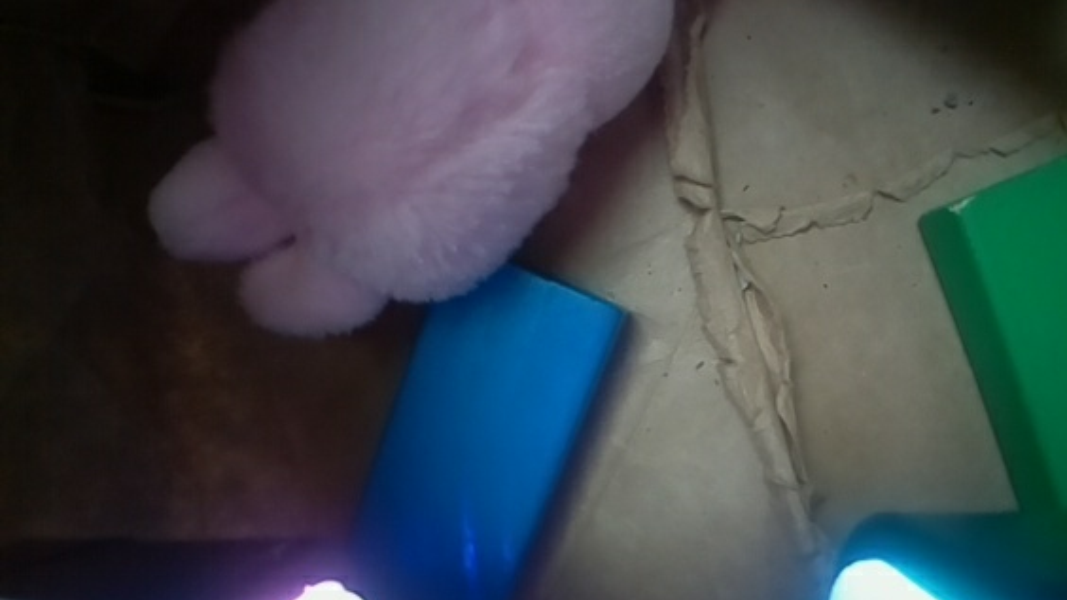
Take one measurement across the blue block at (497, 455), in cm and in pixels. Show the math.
Real size ≈ 3.4 cm
Edges: (392, 413), (559, 480)
Size in the image = sqrt((559 - 392)^2 + (480 - 413)^2) = 180 px
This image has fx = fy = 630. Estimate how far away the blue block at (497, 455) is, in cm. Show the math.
Depth = focal length * real size / size in the image = 630 * 3.4 / 180 = 11.9 cm
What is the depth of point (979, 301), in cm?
11.0
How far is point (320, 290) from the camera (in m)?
0.095
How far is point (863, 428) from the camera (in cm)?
12.2
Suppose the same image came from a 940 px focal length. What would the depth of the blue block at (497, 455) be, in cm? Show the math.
Depth = focal length * real size / size in the image = 940 * 3.4 / 180 = 17.8 cm
